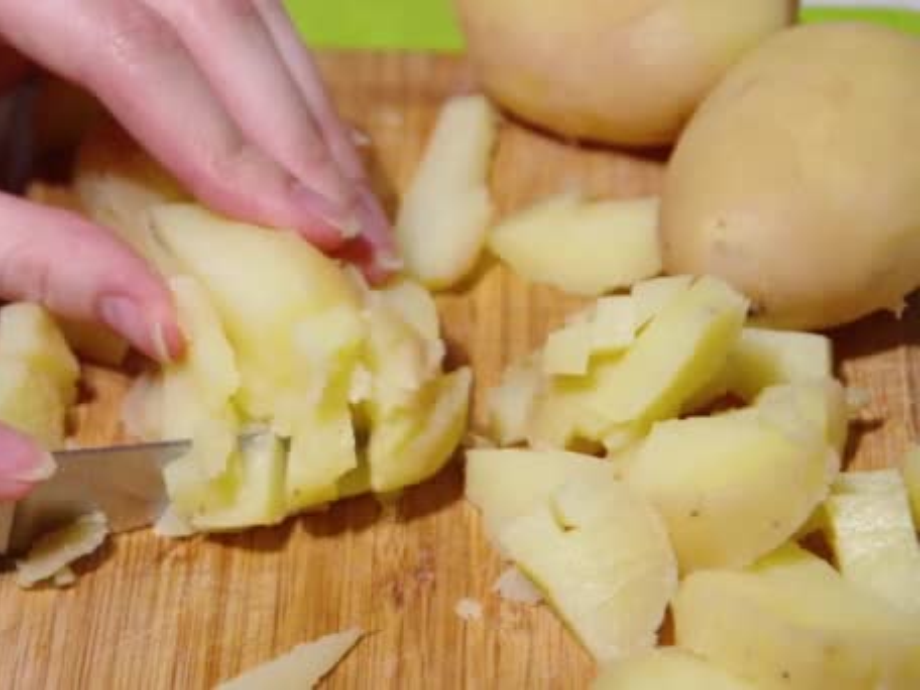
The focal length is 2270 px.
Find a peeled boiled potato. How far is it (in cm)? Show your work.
Location: (289, 378)
Edges: (148, 216), (438, 467)
Span in the image = sqrt((438 - 148)^2 + (467 - 216)^2) = 384 px
Real span: about 7.9 cm
Distance from the camera = focal length * real span / span in the image = 2270 * 7.9 / 384 = 46.7 cm
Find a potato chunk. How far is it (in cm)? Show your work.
Location: (727, 487)
Edges: (620, 473), (826, 493)
Span in the image = sqrt((826 - 620)^2 + (493 - 473)^2) = 207 px
Real span: about 4.1 cm
Distance from the camera = focal length * real span / span in the image = 2270 * 4.1 / 207 = 45.0 cm
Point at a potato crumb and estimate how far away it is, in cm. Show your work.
Location: (61, 549)
Edges: (17, 580), (105, 519)
Span in the image = sqrt((105 - 17)^2 + (580 - 519)^2) = 107 px
Real span: about 2.2 cm
Distance from the camera = focal length * real span / span in the image = 2270 * 2.2 / 107 = 46.7 cm
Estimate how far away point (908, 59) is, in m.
0.498
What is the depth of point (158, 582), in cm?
47.2
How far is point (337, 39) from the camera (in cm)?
60.2
